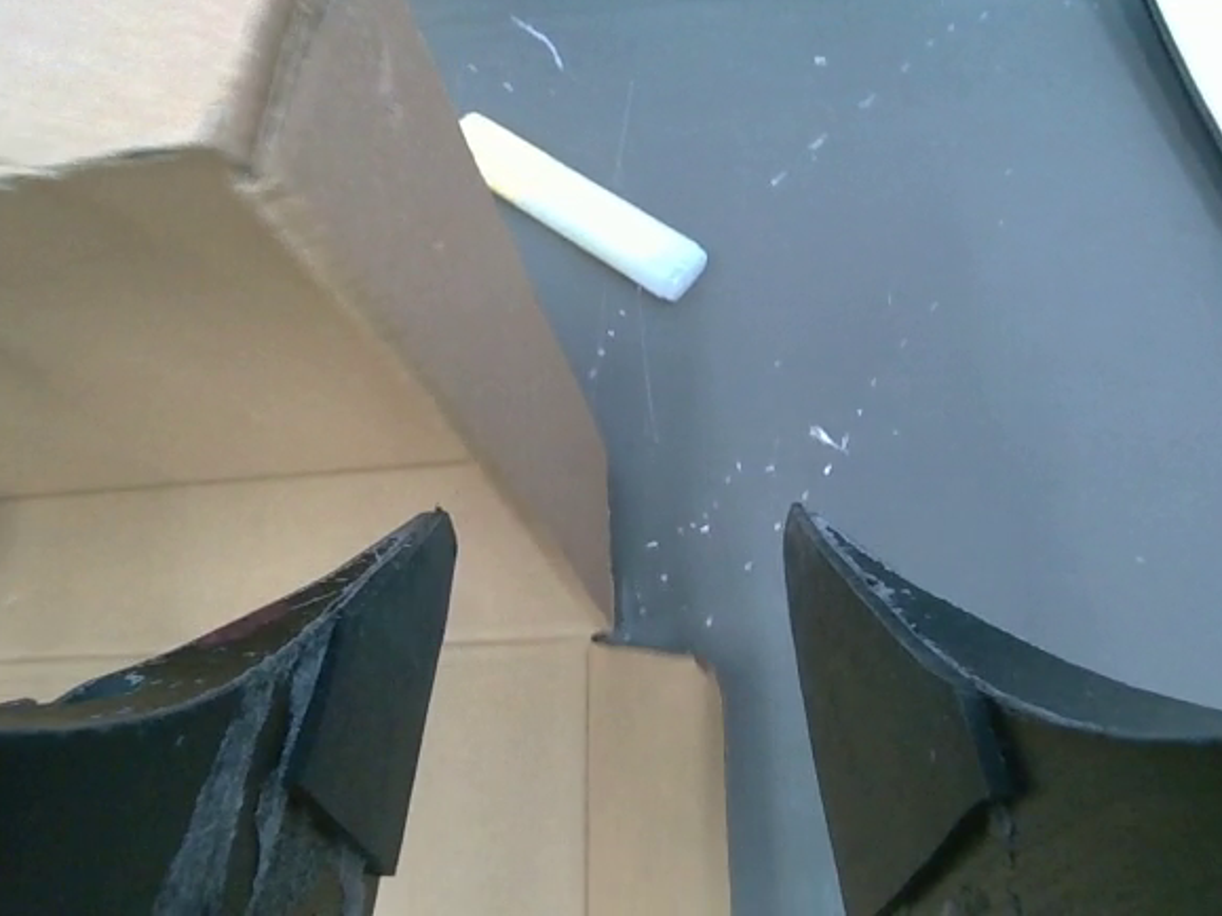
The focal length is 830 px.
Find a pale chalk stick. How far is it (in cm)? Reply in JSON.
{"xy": [581, 205], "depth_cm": 30.2}
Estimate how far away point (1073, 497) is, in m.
0.248
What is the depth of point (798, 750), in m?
0.231
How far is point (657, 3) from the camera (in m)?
0.357
